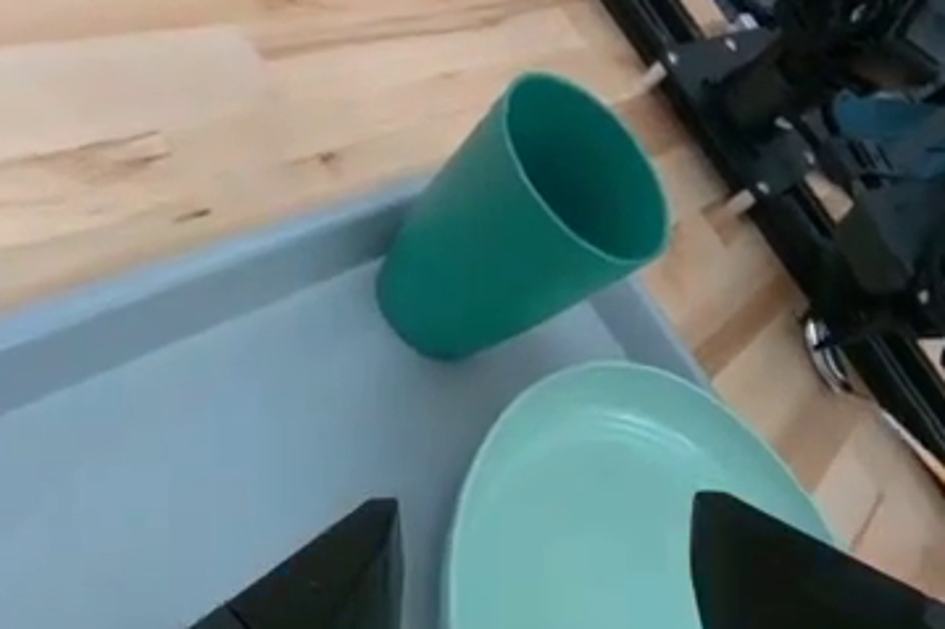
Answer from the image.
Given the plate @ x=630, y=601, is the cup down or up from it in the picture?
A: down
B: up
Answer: B
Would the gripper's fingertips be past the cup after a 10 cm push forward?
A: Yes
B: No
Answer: B
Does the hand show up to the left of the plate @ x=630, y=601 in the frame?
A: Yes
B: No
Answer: A
